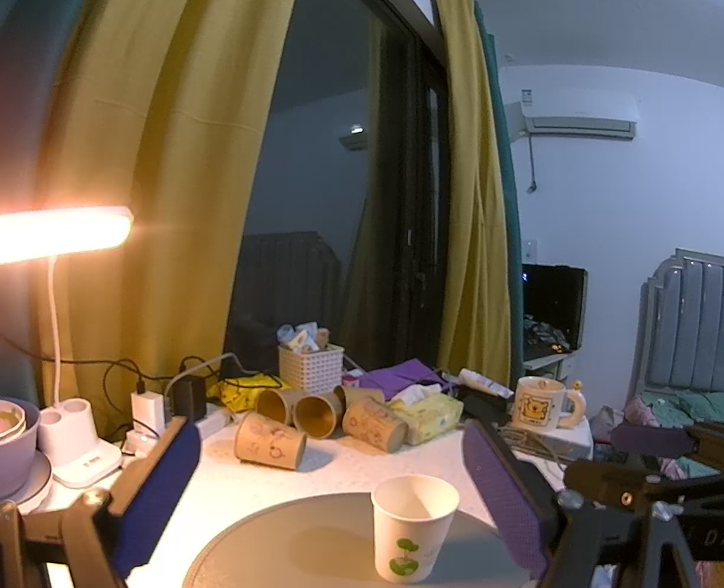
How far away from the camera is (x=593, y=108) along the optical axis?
74.21 inches

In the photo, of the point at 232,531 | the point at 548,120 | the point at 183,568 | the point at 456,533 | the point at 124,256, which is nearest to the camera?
the point at 183,568

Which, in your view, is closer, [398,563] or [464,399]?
[398,563]

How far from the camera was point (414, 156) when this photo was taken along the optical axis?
1.311 m

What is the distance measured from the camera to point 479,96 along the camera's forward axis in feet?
4.298

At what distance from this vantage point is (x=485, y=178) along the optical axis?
133.5cm

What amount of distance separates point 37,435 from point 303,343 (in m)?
0.483

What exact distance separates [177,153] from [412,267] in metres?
0.977

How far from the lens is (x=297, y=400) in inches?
21.64

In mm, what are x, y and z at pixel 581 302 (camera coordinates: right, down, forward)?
(1221, 17, 1740)

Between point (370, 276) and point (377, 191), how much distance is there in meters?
0.334

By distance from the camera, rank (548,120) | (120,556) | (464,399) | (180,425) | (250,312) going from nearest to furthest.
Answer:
(120,556) → (180,425) → (464,399) → (250,312) → (548,120)

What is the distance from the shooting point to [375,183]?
4.523 ft

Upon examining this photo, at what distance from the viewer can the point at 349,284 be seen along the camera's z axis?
1.277m

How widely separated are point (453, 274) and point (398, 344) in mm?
325

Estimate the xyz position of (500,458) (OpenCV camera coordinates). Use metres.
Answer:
(0.040, 0.045, 0.088)

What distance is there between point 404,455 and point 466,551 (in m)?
0.228

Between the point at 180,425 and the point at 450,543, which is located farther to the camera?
the point at 450,543

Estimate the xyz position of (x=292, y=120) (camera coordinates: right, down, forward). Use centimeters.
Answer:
(-18.9, -50.8, 95.6)

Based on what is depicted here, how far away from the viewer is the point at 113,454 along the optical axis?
1.148ft

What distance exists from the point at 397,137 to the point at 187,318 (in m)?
1.144

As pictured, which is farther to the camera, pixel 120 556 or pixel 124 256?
pixel 124 256

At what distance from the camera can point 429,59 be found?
4.750ft
